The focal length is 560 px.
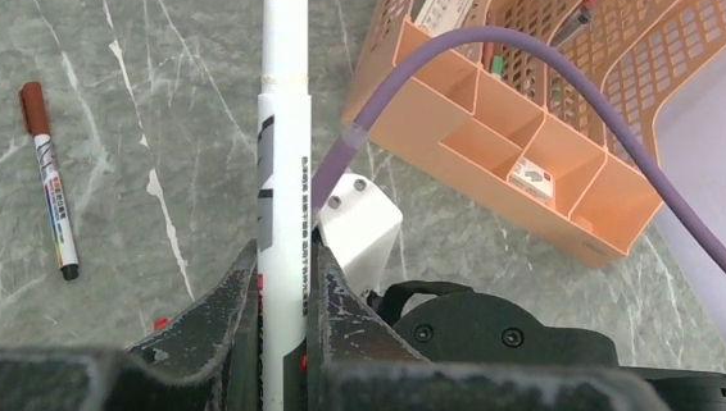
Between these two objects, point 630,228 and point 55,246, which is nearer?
point 55,246

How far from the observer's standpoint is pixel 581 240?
577mm

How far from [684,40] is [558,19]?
0.565ft

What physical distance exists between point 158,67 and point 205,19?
7.6 cm

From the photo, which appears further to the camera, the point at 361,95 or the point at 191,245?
the point at 361,95

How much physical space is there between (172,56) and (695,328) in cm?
64.2

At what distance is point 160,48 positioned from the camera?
17.23 inches

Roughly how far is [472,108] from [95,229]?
0.31 metres

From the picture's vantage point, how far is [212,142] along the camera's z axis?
42.6cm

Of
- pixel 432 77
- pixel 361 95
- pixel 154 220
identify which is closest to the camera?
pixel 154 220

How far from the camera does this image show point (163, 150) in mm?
400

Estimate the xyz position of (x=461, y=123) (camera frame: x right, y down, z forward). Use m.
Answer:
(0.083, -0.070, 0.480)

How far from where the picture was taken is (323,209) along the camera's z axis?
0.23 m

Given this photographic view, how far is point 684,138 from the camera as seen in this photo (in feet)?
2.40

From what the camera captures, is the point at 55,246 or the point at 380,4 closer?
the point at 55,246

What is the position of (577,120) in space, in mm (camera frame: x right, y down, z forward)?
(232, -93, 619)

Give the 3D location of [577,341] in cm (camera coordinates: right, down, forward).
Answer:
(6.1, 3.9, 16.4)

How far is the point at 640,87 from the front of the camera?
0.68m

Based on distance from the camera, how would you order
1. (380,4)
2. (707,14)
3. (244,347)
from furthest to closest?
(707,14)
(380,4)
(244,347)

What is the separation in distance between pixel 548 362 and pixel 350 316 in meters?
0.09

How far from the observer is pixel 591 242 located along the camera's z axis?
1.889 ft

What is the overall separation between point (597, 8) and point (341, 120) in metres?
0.39

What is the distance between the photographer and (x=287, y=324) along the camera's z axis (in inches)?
3.88
